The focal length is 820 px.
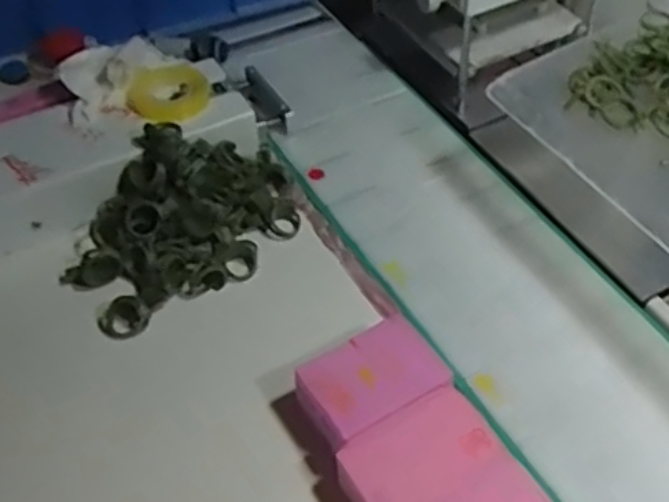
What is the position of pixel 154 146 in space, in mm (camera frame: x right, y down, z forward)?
(-109, -63, 501)

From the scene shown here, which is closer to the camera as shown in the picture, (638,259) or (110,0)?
(638,259)

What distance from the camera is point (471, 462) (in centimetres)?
37.9

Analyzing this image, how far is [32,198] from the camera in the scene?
19.69 inches

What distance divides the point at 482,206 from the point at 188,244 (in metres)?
0.19

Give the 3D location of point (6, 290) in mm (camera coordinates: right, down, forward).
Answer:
(-193, 23, 492)

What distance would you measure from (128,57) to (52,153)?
0.251 feet

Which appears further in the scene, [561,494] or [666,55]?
[666,55]

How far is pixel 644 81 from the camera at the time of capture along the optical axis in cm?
43.8

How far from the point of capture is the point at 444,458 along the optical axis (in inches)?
14.96

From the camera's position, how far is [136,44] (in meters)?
0.55

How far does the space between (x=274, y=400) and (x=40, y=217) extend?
190 millimetres

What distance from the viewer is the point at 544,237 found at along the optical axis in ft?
1.65

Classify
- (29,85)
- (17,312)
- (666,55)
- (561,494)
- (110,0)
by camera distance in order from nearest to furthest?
(561,494) → (666,55) → (17,312) → (29,85) → (110,0)

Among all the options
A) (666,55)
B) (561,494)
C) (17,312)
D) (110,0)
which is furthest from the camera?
(110,0)

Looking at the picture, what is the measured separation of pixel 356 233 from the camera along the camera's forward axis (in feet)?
1.67

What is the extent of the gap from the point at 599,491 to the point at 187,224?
0.902 feet

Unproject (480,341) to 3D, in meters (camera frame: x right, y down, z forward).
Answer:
(0.081, 0.050, 0.448)

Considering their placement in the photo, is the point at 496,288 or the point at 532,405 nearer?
the point at 532,405

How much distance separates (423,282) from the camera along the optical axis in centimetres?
47.4

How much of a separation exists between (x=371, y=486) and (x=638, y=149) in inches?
9.31

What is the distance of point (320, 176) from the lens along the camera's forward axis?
1.788ft

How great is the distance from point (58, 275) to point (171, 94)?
5.38 inches
